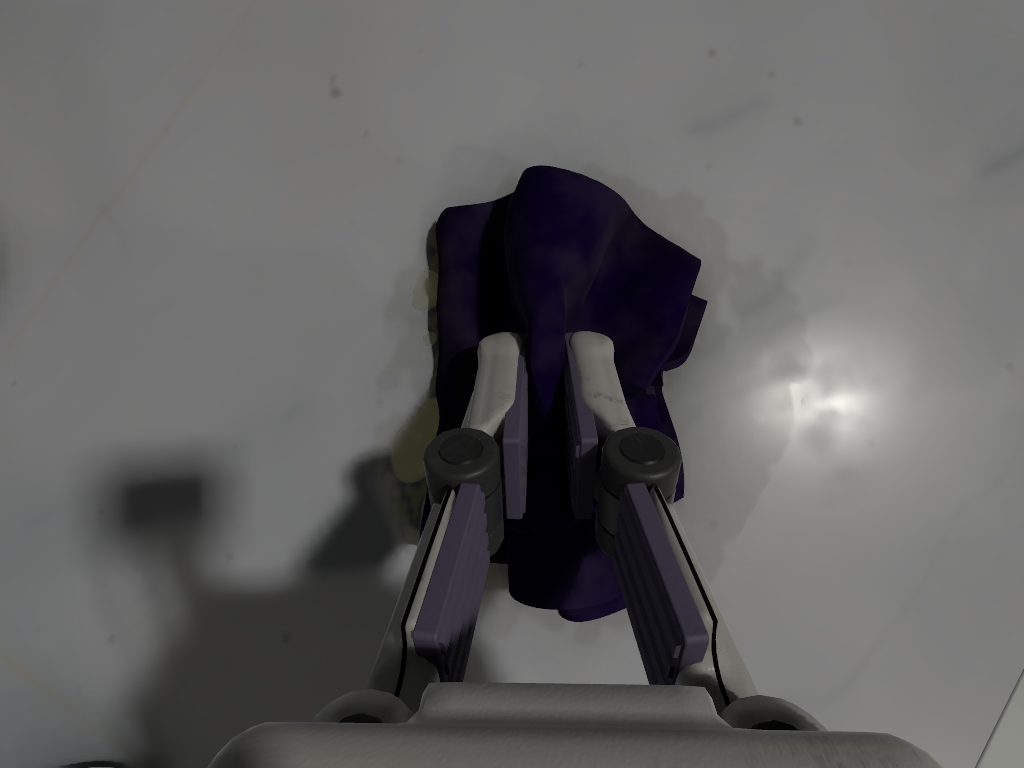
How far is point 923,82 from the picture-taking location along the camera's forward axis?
169 mm

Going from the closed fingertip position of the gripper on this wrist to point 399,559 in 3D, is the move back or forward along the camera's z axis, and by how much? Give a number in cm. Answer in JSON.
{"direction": "forward", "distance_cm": 2.2}

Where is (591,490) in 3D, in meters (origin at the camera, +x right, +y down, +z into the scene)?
(0.017, 0.023, 0.113)

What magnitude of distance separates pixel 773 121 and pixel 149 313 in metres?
0.210

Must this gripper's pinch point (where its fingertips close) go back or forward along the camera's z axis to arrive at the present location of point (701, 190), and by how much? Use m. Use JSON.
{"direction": "forward", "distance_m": 0.032}

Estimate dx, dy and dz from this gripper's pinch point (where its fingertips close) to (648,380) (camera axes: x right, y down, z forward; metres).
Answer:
(0.027, -0.005, 0.003)

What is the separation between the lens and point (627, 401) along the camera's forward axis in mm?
152

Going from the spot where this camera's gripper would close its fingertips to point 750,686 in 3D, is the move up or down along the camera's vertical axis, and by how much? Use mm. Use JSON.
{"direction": "down", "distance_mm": 38}

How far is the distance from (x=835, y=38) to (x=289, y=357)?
0.204 m

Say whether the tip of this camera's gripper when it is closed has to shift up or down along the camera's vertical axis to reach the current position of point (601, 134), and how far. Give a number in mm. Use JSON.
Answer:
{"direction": "up", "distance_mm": 85}

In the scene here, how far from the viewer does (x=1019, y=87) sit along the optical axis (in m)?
0.168

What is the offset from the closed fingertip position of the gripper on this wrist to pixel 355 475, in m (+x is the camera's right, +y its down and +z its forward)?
(-0.057, 0.024, 0.025)

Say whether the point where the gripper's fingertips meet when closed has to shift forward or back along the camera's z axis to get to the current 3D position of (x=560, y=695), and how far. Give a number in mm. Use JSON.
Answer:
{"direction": "back", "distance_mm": 79}

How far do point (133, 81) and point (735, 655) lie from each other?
239mm

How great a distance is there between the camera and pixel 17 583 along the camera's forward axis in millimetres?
162

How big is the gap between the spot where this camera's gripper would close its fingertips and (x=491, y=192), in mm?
76

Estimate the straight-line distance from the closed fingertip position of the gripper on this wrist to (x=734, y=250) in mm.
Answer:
82

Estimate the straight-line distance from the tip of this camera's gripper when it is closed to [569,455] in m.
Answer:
0.019

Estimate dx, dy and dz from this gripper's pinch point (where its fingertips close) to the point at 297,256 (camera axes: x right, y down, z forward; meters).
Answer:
(-0.078, -0.045, 0.034)

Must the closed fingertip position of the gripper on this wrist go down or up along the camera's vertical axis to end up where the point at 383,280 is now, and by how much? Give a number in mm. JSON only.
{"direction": "up", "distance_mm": 37}
